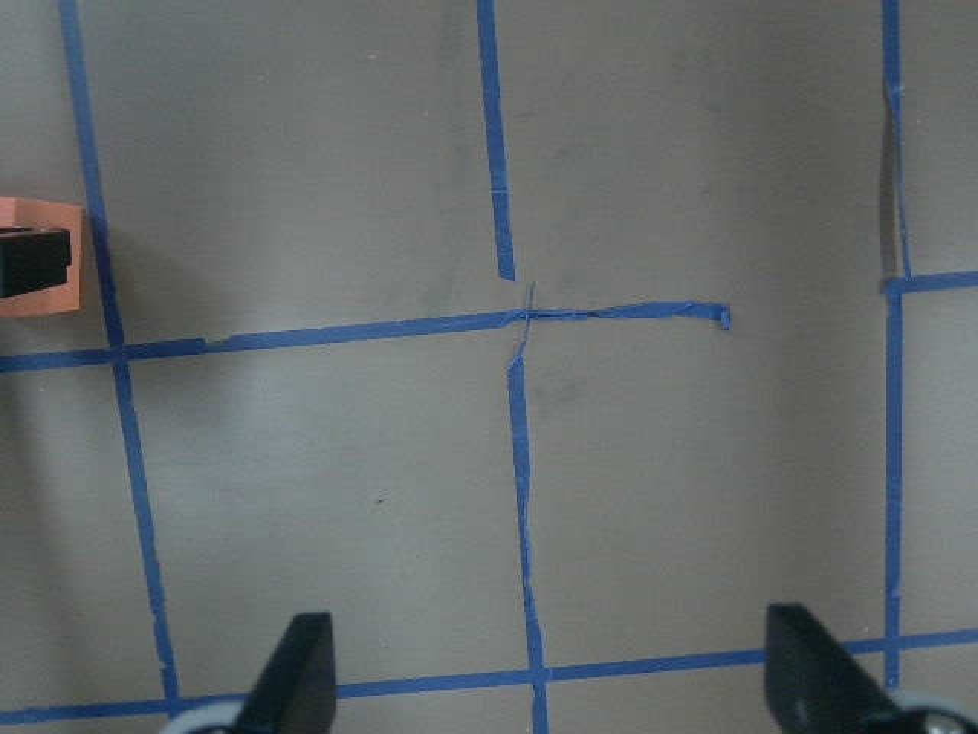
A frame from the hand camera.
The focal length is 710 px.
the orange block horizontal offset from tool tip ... left 26 cm
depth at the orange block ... 37 cm
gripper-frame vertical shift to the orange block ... up 12 cm
